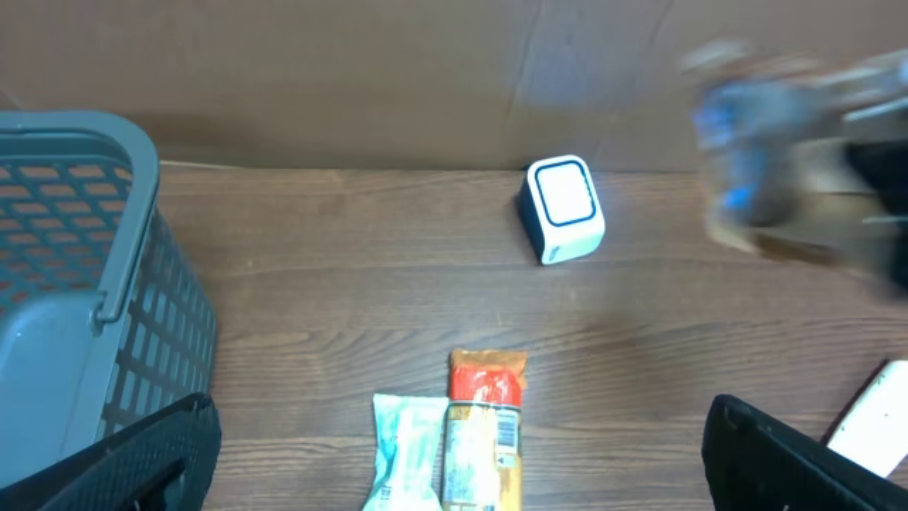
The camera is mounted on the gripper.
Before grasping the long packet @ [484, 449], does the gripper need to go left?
nope
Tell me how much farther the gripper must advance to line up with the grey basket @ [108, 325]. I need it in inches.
around 6.9in
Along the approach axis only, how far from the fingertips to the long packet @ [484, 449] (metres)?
around 0.286m
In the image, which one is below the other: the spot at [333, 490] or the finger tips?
the spot at [333, 490]
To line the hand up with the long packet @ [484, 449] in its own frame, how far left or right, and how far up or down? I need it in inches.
right by 1.1in / down by 13.2in
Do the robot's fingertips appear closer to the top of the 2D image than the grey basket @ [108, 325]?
nope
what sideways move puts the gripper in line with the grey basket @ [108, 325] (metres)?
left by 0.228m
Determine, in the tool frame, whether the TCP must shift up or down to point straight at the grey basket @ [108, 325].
down
